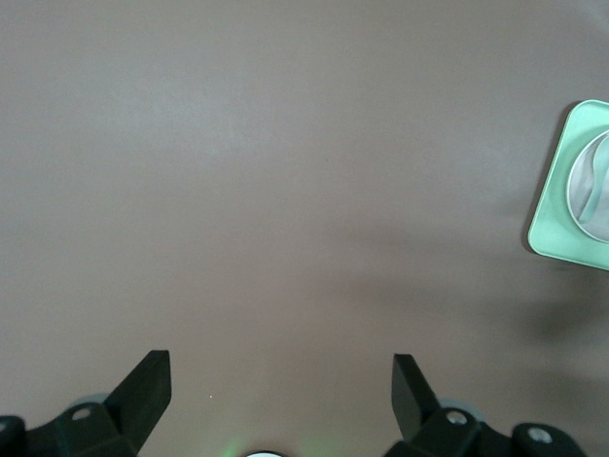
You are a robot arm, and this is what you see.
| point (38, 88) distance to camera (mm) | 618 |
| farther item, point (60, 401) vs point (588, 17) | point (60, 401) |
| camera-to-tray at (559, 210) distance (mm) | 640 |
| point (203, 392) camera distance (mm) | 696 |
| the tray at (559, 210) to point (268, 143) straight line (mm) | 511 |
